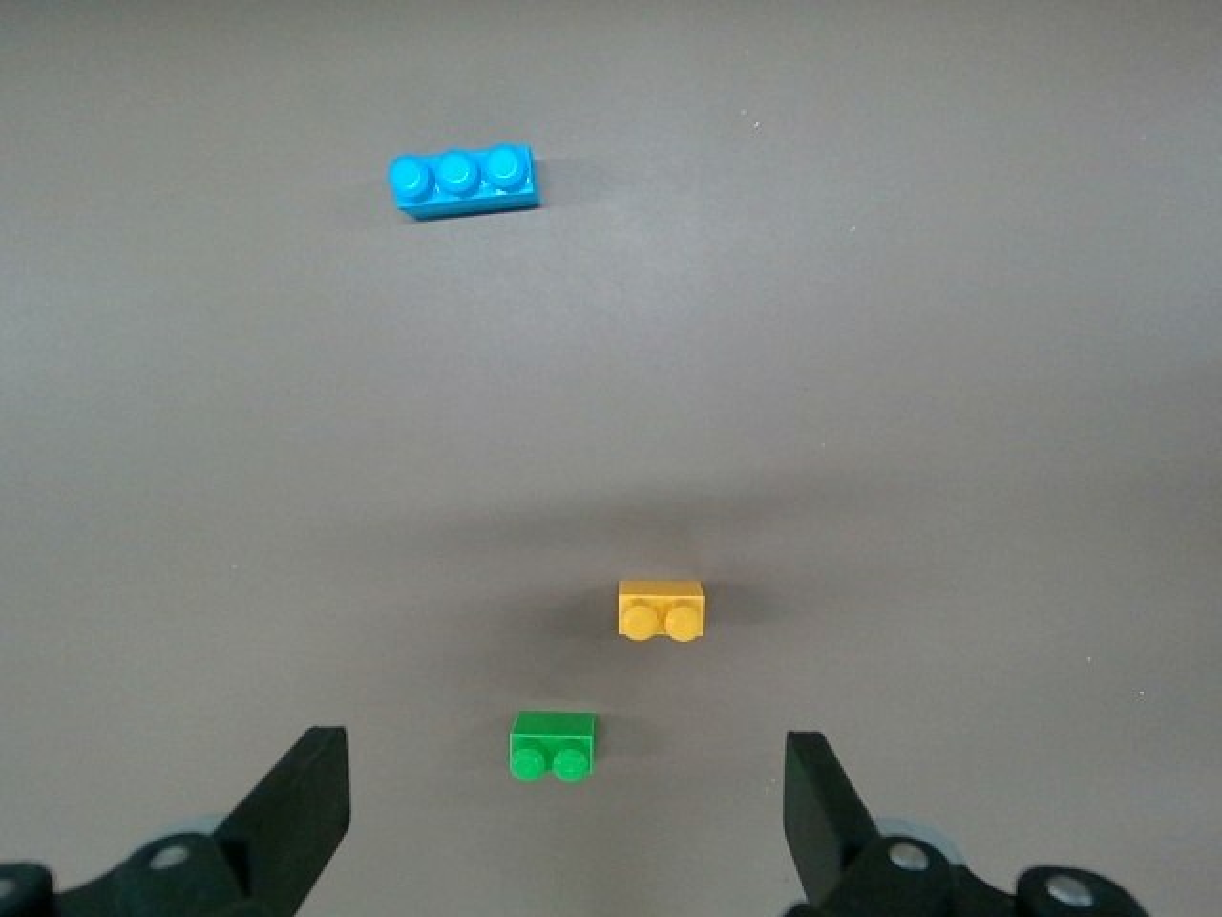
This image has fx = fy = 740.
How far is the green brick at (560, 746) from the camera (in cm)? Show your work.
Actual span ≈ 6.2 cm
Opposite edges: (510, 746), (592, 746)
Span in pixels = 592 - 510 = 82 px
Depth = focal length · actual span / span in pixels = 740 · 6.2 / 82 = 56.0 cm
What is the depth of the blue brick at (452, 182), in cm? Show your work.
Actual span ≈ 9.5 cm
Opposite edges: (391, 189), (533, 174)
Span in pixels = √((533 - 391)² + (189 - 174)²) = 143 px
Depth = focal length · actual span / span in pixels = 740 · 9.5 / 143 = 49.2 cm
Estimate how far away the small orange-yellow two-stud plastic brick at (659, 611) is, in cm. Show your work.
Actual span ≈ 6.1 cm
Opposite edges: (619, 611), (703, 611)
Span in pixels = 703 - 619 = 84 px
Depth = focal length · actual span / span in pixels = 740 · 6.1 / 84 = 53.7 cm
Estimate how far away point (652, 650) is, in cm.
58.5
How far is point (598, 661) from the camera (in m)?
0.587
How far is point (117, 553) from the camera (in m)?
0.577
